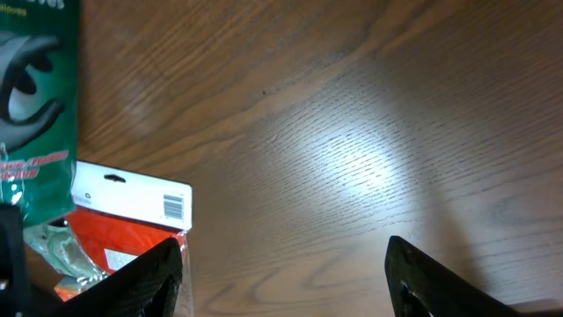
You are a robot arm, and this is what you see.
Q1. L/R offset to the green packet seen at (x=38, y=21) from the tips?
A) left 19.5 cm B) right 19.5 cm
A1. A

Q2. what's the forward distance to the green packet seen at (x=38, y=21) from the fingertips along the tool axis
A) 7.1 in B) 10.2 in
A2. A

